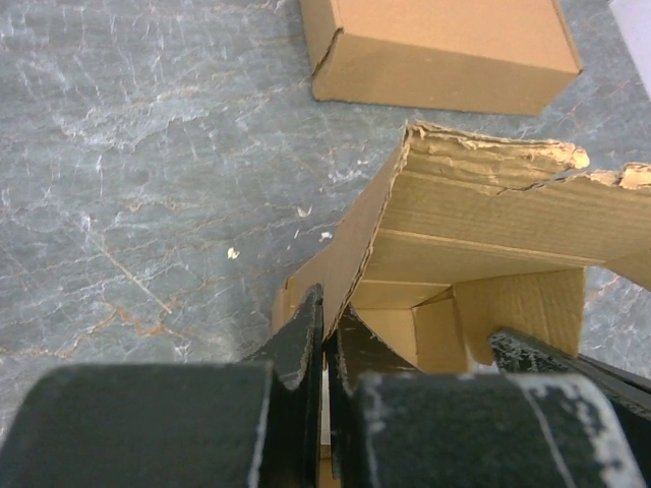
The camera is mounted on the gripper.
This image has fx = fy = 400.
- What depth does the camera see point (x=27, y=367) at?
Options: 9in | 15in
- 9in
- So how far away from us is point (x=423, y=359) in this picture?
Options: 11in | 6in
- 11in
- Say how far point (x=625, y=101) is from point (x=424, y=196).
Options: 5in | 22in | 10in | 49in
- 22in
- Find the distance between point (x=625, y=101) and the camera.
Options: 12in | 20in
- 20in
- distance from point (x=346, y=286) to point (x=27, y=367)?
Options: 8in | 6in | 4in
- 8in
